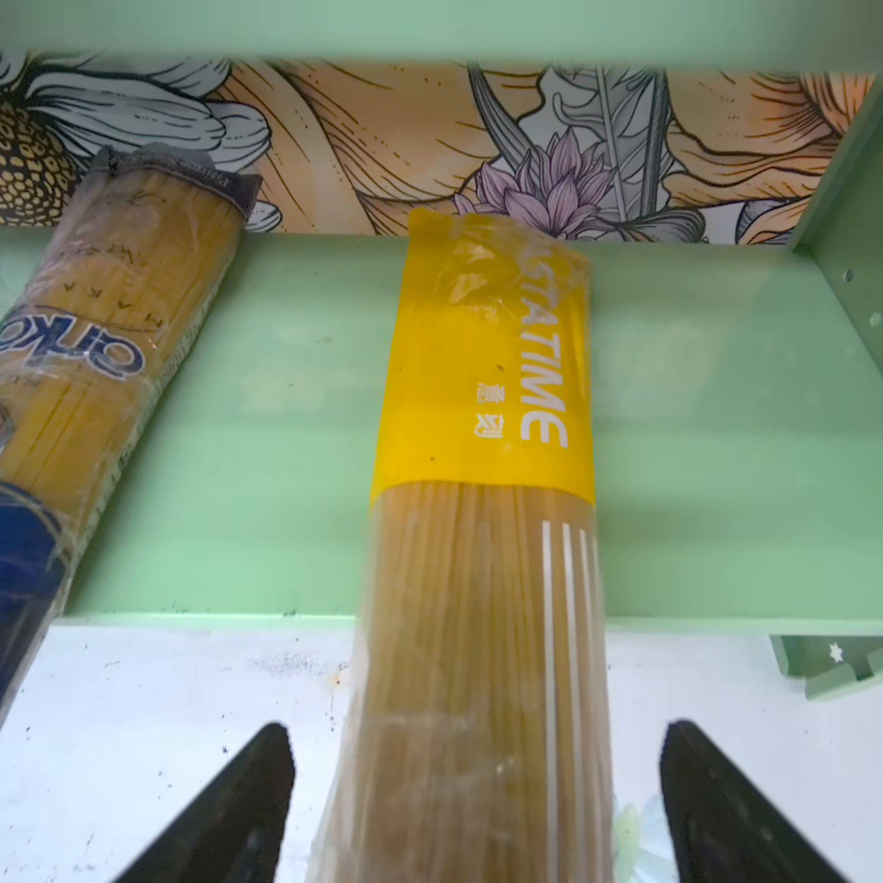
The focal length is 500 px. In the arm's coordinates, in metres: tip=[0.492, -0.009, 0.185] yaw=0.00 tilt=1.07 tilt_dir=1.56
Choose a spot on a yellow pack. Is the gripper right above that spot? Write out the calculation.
Yellow pack: pixel (487, 409)
Spot straight below the gripper: (470, 759)
Error right in the image ≈ 0.005 m
Error up in the image ≈ 0.092 m
Image right, in the arm's axes = (cos(yaw), sin(yaw)) = (cos(0.00), sin(0.00)) = (1.000, 0.000)
Image up, in the arm's axes = (-sin(yaw), cos(yaw)) = (0.000, 1.000)
Move = error right × image right + error up × image up = 0.005 × (1.000, 0.000) + 0.092 × (0.000, 1.000) = (0.005, 0.092) m
New position = tip + move = (0.492, -0.009) + (0.005, 0.092) = (0.497, 0.083) m
Length of the move = √(0.005² + 0.092²) = 0.092 m
Lined up (within 0.02 m)? 0.092 ≥ 0.02, so no
